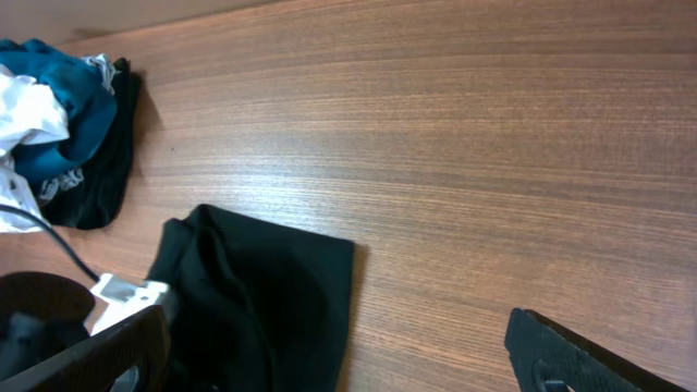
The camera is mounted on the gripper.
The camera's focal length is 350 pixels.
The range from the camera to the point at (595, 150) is 0.285 m.
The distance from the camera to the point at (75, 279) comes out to 0.504 m.
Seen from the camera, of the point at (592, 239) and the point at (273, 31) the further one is the point at (273, 31).
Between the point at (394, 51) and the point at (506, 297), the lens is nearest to the point at (506, 297).
